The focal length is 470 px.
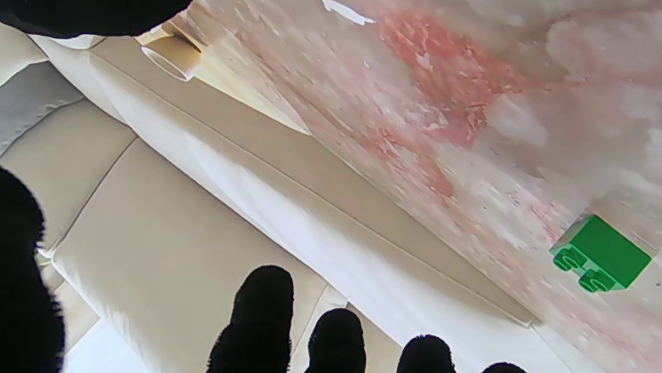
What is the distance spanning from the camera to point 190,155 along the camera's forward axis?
1.993 feet

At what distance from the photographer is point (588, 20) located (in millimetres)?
143

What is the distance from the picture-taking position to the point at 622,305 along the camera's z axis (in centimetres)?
29.4

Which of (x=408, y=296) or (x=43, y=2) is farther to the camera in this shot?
(x=408, y=296)

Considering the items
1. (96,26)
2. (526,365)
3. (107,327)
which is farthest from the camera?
(107,327)

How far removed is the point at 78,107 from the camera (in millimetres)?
707

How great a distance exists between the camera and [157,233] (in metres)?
0.60

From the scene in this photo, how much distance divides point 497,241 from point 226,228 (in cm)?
34.2

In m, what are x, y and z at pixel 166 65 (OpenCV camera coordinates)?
(-0.257, -0.188, 0.720)

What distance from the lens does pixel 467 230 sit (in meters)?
0.42

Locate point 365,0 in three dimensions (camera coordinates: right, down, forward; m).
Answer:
(0.016, -0.088, 0.228)

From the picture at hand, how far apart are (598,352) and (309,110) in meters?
0.35

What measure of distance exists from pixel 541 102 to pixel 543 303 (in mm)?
294

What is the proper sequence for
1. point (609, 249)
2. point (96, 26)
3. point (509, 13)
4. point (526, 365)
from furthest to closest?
point (526, 365)
point (96, 26)
point (609, 249)
point (509, 13)

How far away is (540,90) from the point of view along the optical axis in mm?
186

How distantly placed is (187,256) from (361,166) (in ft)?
0.82

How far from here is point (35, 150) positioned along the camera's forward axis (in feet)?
2.24

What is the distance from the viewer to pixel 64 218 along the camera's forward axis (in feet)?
2.05

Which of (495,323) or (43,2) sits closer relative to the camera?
(43,2)

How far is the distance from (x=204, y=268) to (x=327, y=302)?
0.531ft

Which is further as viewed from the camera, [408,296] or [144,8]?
[408,296]

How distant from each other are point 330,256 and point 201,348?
18.7 cm

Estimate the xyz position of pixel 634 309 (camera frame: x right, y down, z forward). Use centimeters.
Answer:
(18.1, 7.4, 28.5)
